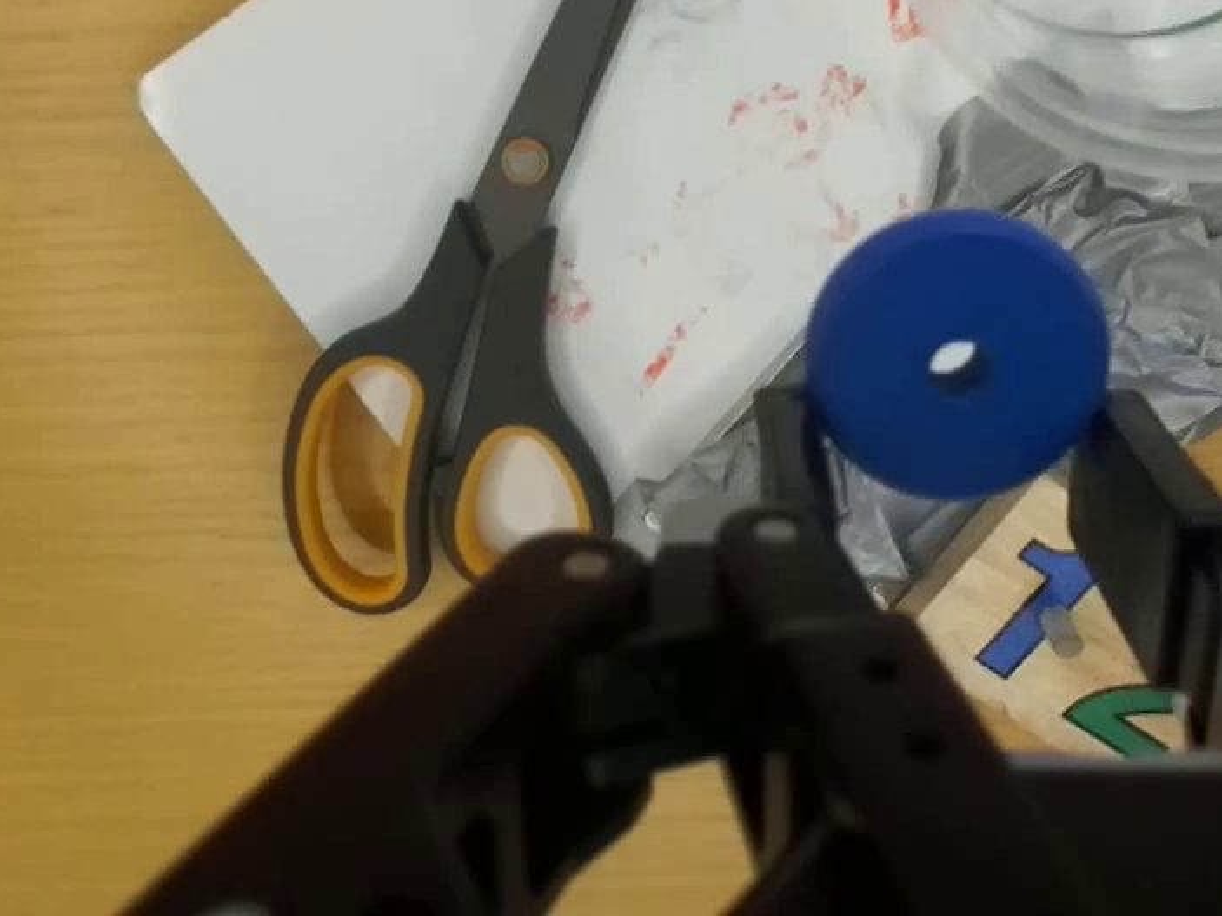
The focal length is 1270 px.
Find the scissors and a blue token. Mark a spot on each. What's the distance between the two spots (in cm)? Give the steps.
Scissors: pixel (372, 470), depth ≈ 30.9 cm
Blue token: pixel (960, 331), depth ≈ 15.5 cm
Difference across the image ≈ 12.0 cm
Depth difference = 30.9 − 15.5 = 15.4 cm
Straight-line distance = √(difference across the image² + depth difference²) = √(12.0² + 15.4²) = 19.5 cm
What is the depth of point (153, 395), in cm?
30.5
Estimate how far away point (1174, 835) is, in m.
0.089
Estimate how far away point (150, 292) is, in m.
0.298
